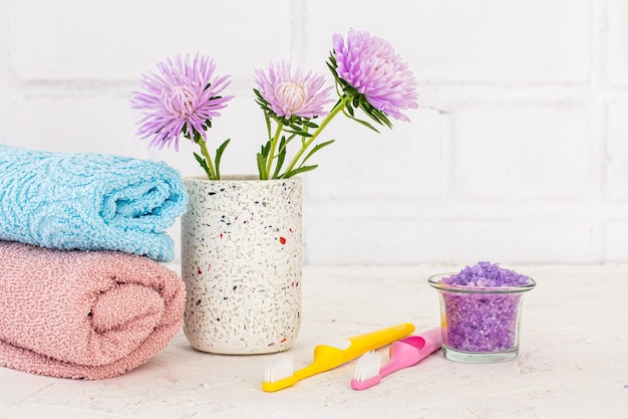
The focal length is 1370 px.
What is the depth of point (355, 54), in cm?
80.6
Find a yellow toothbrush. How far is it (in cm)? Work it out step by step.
Pixel: (330, 357)
Edge pixels: (262, 383), (412, 327)
Apparent span = √((412 - 262)² + (383 - 327)²) = 160 px
Real span ≈ 9.7 cm
Distance from the camera = focal length · real span / apparent span = 1370 · 9.7 / 160 = 83.1 cm
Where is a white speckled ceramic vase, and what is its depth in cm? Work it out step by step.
Pixel: (242, 264)
Edge pixels: (240, 353), (242, 176)
Apparent span = √((242 - 240)² + (353 - 176)²) = 177 px
Real span ≈ 11.0 cm
Distance from the camera = focal length · real span / apparent span = 1370 · 11.0 / 177 = 85.1 cm
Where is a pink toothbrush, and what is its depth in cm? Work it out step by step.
Pixel: (397, 358)
Edge pixels: (351, 381), (439, 335)
Apparent span = √((439 - 351)² + (381 - 335)²) = 99 px
Real span ≈ 6.1 cm
Distance from the camera = focal length · real span / apparent span = 1370 · 6.1 / 99 = 84.4 cm
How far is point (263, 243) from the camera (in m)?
0.846
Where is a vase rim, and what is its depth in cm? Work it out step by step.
Pixel: (238, 178)
Edge pixels: (184, 178), (300, 179)
Apparent span = √((300 - 184)² + (179 - 178)²) = 116 px
Real span ≈ 7.6 cm
Distance from the camera = focal length · real span / apparent span = 1370 · 7.6 / 116 = 89.8 cm
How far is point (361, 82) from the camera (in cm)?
81.2
